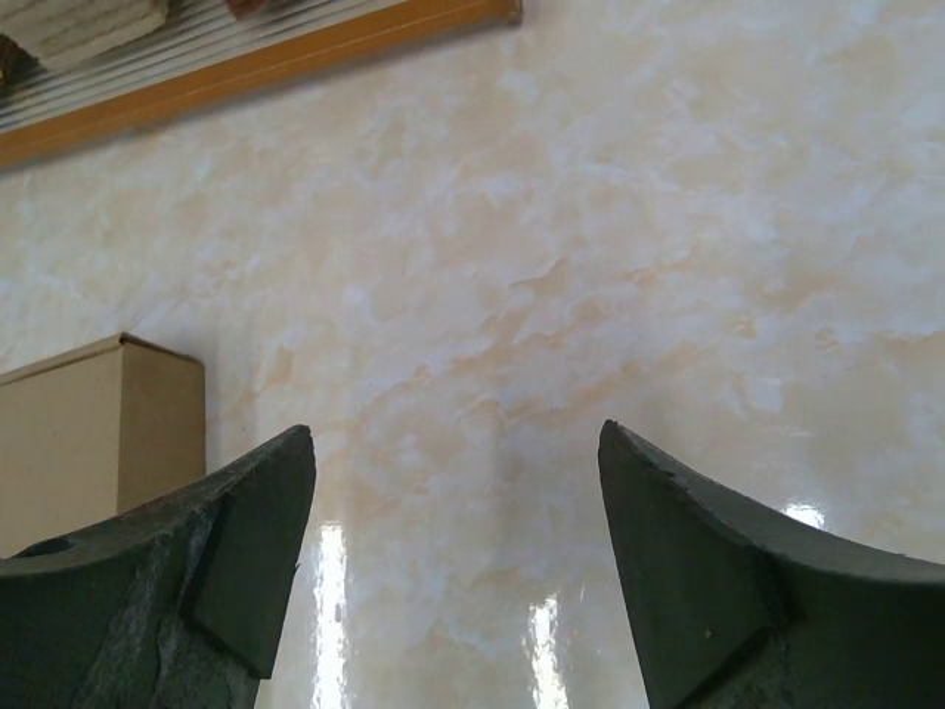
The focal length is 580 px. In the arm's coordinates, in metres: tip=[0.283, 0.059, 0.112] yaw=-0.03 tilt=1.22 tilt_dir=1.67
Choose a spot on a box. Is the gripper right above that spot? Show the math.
Box: pixel (104, 424)
Going straight down, the gripper lands at: (540, 482)
Gap right in the picture ≈ -0.183 m
Gap up in the picture ≈ 0.026 m
Picture right, in the arm's axes = (cos(yaw), sin(yaw)) = (cos(-0.03), sin(-0.03)) = (1.000, -0.030)
Picture up, in the arm's axes = (-sin(yaw), cos(yaw)) = (0.030, 1.000)
Move = gap right × picture right + gap up × picture up = -0.183 × (1.000, -0.030) + 0.026 × (0.030, 1.000) = (-0.182, 0.031) m
Target = tip + move = (0.283, 0.059) + (-0.182, 0.031) = (0.101, 0.090) m
Length of the move = √((-0.182)² + 0.031²) = 0.185 m
Lined up (within 0.02 m)? 0.185 ≥ 0.02, so no
